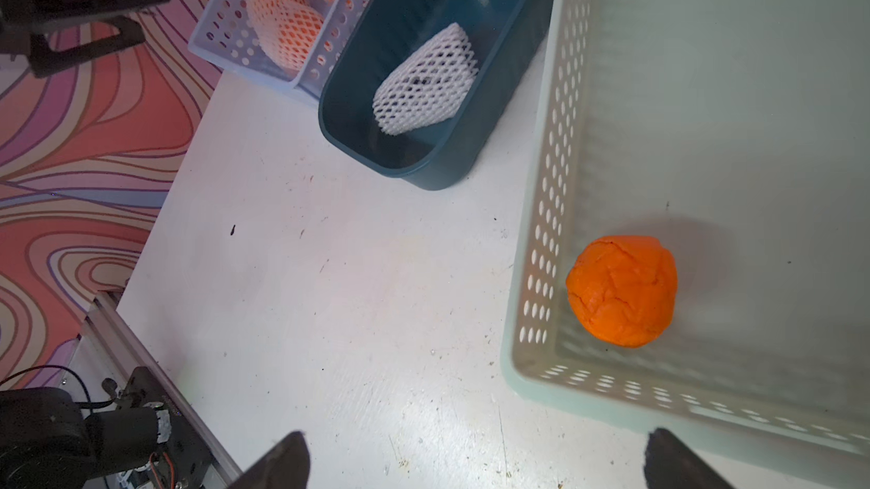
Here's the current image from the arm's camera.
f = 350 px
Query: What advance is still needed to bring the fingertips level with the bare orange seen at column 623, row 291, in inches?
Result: The bare orange seen at column 623, row 291: 4.3 inches.
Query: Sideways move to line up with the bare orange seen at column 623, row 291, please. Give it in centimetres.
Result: Estimate: 8.1 centimetres right.
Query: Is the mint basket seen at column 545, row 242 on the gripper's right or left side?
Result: Right!
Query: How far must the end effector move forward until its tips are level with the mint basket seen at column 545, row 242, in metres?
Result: Roughly 0.149 metres ahead of the tips.
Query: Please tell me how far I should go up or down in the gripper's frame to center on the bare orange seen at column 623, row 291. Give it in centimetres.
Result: The gripper should go 2.2 centimetres down.
